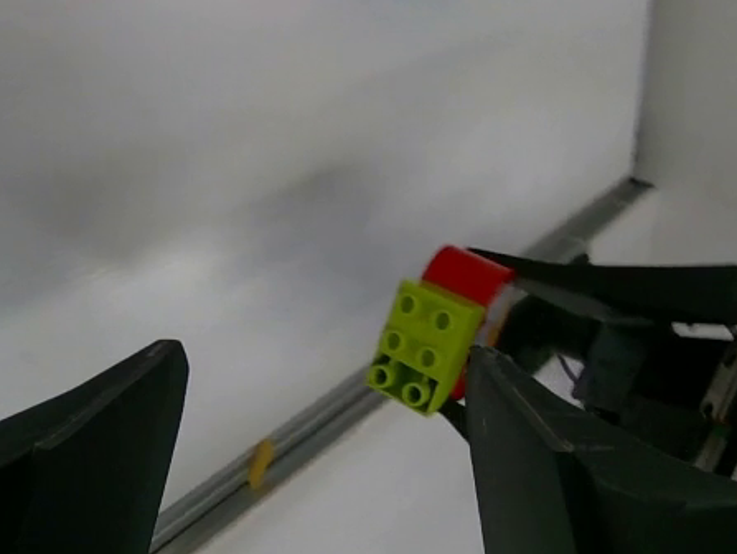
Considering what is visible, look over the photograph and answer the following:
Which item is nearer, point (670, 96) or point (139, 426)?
point (139, 426)

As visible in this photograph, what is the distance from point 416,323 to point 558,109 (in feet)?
1.434

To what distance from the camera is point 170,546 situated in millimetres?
417

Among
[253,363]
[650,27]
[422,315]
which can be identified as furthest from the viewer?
[650,27]

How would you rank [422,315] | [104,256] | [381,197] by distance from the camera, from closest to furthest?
1. [422,315]
2. [104,256]
3. [381,197]

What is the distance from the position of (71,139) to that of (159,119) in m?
0.046

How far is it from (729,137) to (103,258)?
0.731 meters

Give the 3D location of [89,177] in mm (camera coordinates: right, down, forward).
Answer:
(-134, -48, 305)

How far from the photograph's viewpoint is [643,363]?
0.271 m

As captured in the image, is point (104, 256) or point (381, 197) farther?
point (381, 197)

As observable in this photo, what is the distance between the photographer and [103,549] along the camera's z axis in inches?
3.94

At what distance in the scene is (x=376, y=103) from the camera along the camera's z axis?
1.435ft

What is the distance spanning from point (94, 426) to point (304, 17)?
32.6 centimetres

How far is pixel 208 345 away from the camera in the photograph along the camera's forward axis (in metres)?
0.389

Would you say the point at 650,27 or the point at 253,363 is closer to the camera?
the point at 253,363

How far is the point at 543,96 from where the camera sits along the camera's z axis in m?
0.596

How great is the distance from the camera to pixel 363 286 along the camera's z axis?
48.1cm

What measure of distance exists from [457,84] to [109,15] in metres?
0.280

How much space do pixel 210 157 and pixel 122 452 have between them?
267 mm

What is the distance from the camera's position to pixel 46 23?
0.273 meters

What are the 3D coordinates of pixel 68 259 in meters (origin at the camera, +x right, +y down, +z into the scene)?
(-0.146, -0.008, 0.309)

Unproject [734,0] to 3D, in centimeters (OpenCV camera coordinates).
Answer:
(39.3, -29.6, 70.8)

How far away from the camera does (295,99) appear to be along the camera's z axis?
386 millimetres
